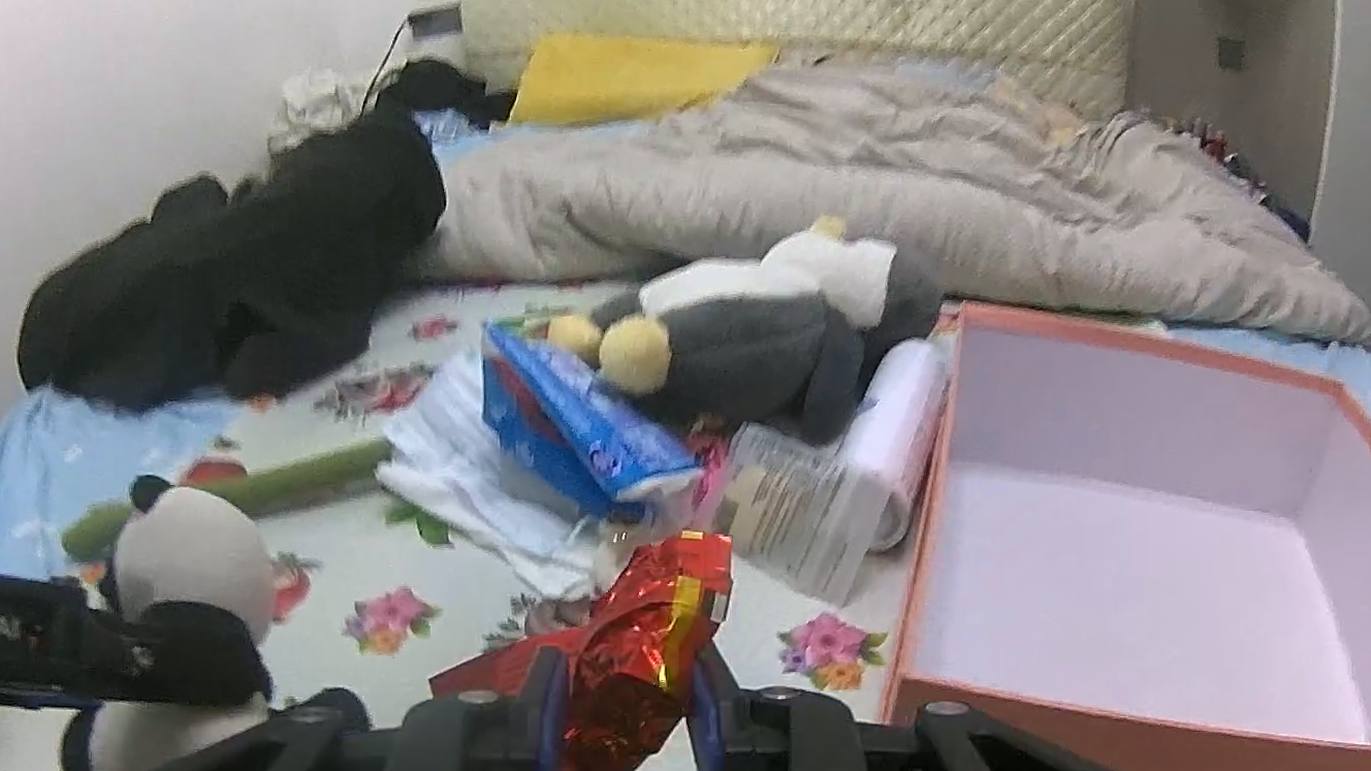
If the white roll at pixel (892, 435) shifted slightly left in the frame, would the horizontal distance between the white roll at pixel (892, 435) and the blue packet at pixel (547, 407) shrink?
yes
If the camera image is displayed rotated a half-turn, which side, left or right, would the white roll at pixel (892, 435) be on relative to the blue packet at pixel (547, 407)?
left
